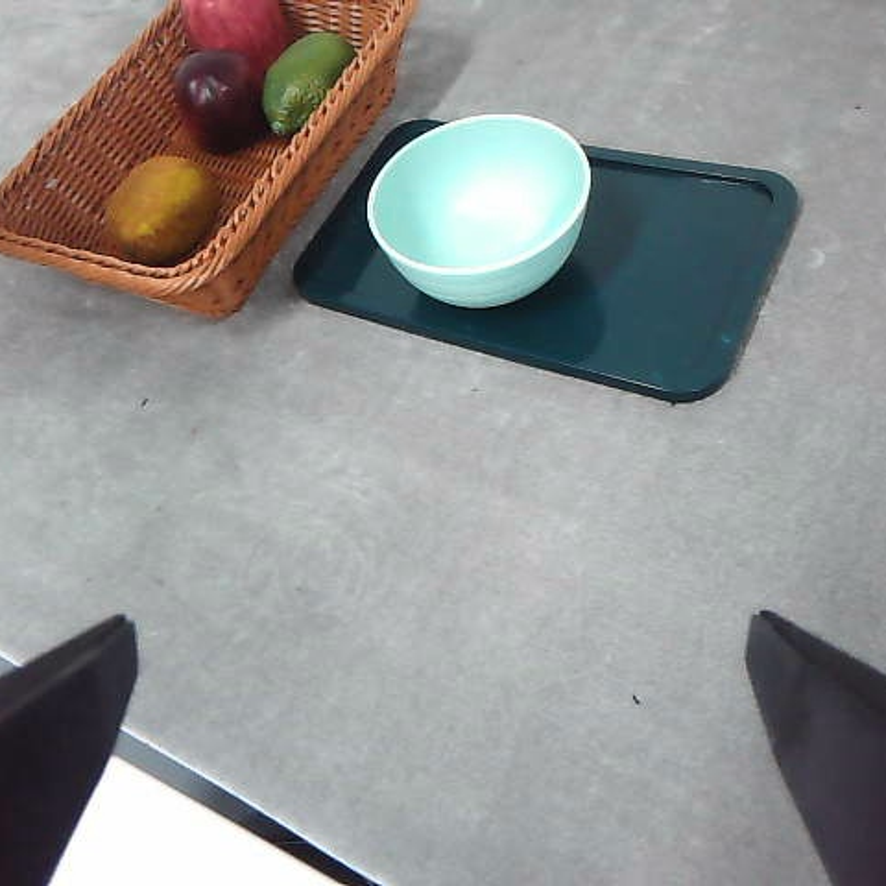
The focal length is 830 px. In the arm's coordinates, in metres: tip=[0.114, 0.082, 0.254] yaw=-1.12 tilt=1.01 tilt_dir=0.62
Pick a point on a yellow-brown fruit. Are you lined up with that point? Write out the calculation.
Yellow-brown fruit: pixel (161, 209)
Spot straight below the gripper: (607, 881)
Gap right in the image ≈ -0.213 m
Gap up in the image ≈ 0.351 m
Image right, in the arm's axes = (cos(yaw), sin(yaw)) = (cos(-1.12), sin(-1.12)) = (0.436, -0.900)
Image up, in the arm's axes = (-sin(yaw), cos(yaw)) = (0.900, 0.436)
Move = gap right * image right + gap up * image up = -0.213 * (0.436, -0.900) + 0.351 * (0.900, 0.436) = (0.223, 0.345) m
New position = tip + move = (0.114, 0.082) + (0.223, 0.345) = (0.337, 0.427) m
Distance to move = sqrt(0.223^2 + 0.345^2) = 0.411 m
Lined up (within 0.02 m)? 0.411 >= 0.02, so no
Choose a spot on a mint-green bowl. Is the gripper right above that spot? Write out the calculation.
Mint-green bowl: pixel (478, 205)
Spot straight below the gripper: (607, 881)
Gap right in the image ≈ -0.031 m
Gap up in the image ≈ 0.354 m
Image right, in the arm's axes = (cos(yaw), sin(yaw)) = (cos(-1.12), sin(-1.12)) = (0.436, -0.900)
Image up, in the arm's axes = (-sin(yaw), cos(yaw)) = (0.900, 0.436)
Move = gap right * image right + gap up * image up = -0.031 * (0.436, -0.900) + 0.354 * (0.900, 0.436) = (0.305, 0.182) m
New position = tip + move = (0.114, 0.082) + (0.305, 0.182) = (0.419, 0.264) m
Distance to move = sqrt(0.305^2 + 0.182^2) = 0.355 m
Lined up (within 0.02 m)? 0.355 >= 0.02, so no
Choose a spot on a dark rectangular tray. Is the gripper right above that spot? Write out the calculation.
Dark rectangular tray: pixel (674, 277)
Spot straight below the gripper: (607, 881)
Gap right in the image ≈ 0.071 m
Gap up in the image ≈ 0.290 m
Image right, in the arm's axes = (cos(yaw), sin(yaw)) = (cos(-1.12), sin(-1.12)) = (0.436, -0.900)
Image up, in the arm's axes = (-sin(yaw), cos(yaw)) = (0.900, 0.436)
Move = gap right * image right + gap up * image up = 0.071 * (0.436, -0.900) + 0.290 * (0.900, 0.436) = (0.292, 0.063) m
New position = tip + move = (0.114, 0.082) + (0.292, 0.063) = (0.406, 0.145) m
Distance to move = sqrt(0.292^2 + 0.063^2) = 0.299 m
Lined up (within 0.02 m)? 0.299 >= 0.02, so no
